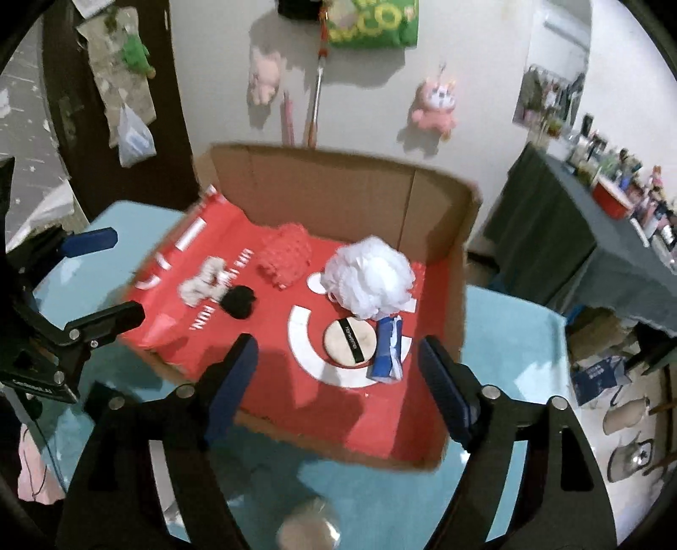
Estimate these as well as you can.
(1) Distance of the pouf at <368, 277> from the lens?
A: 25.5cm
B: 39.8cm
Solution: A
(2) Tell me if the powder puff at <349, 343> is beyond 12cm from the camera.
A: No
B: Yes
Solution: B
(3) At what distance from the camera does the spot at <259, 164> appear?
A: 59.1cm
B: 31.1cm
Solution: B
(4) Judging from the image, how far is the spot at <234, 363> from the pouf at <368, 277>?
A: 47.3cm
B: 18.3cm
C: 75.9cm
D: 29.4cm
Solution: B
(5) How far into the scene is the spot at <516, 290>, counting from the camera?
A: 74.7cm
B: 16.1cm
C: 7.4cm
D: 34.6cm
Solution: A
(6) Say the depth of the spot at <234, 363>.
A: 19.1cm
B: 8.7cm
Solution: B
(7) Quick one: depth of the spot at <317, 371>?
A: 24.6cm
B: 5.6cm
C: 11.7cm
D: 2.7cm
Solution: A
